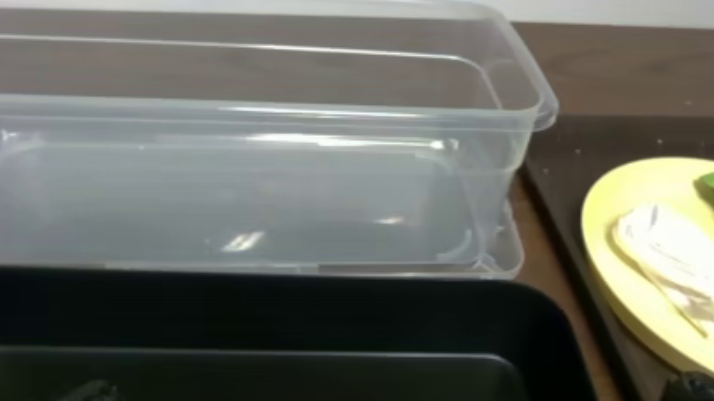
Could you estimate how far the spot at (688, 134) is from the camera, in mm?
416 mm

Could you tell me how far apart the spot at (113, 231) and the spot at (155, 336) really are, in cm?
5.5 cm

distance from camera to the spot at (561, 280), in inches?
11.8 in

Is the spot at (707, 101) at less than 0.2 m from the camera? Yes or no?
no

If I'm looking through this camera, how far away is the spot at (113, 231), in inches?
10.7 in

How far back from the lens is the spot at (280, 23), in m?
0.333 m

